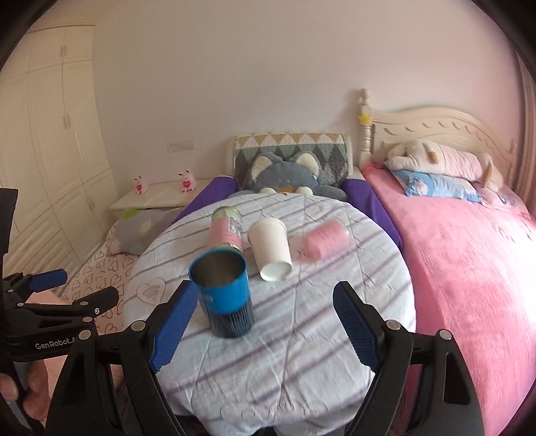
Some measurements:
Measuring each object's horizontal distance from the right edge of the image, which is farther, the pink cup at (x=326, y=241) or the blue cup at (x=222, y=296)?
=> the blue cup
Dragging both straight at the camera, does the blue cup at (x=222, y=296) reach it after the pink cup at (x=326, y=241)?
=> no
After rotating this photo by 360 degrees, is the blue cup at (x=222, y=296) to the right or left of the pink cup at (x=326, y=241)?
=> left
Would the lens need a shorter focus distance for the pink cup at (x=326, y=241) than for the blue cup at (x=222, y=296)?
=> no
